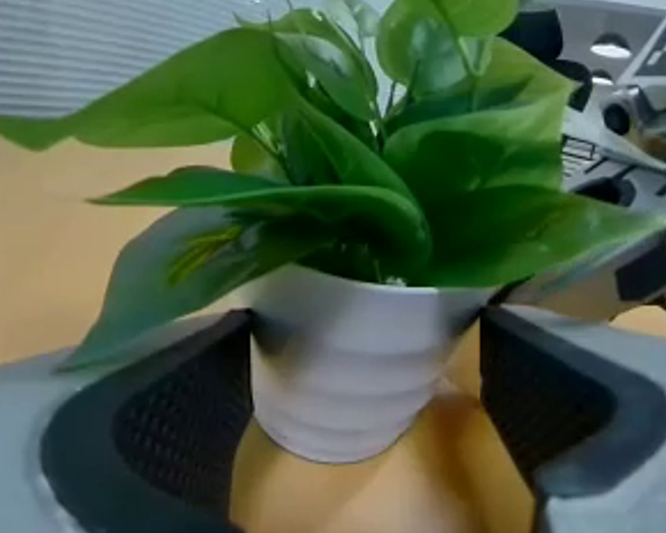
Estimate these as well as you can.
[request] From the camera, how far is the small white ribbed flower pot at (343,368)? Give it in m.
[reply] Around 0.105 m.
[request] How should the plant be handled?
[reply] Grip the pot gently, keep it upright, and avoid the leaves.
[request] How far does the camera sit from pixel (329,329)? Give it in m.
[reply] Around 0.095 m.
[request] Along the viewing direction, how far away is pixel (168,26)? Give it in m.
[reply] Around 0.674 m.
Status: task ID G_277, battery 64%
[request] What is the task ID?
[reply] G_277
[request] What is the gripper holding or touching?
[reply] A white plant pot.
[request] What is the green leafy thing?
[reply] It is a potted plant with broad green leaves.
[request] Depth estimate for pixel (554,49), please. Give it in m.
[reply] Around 0.630 m.
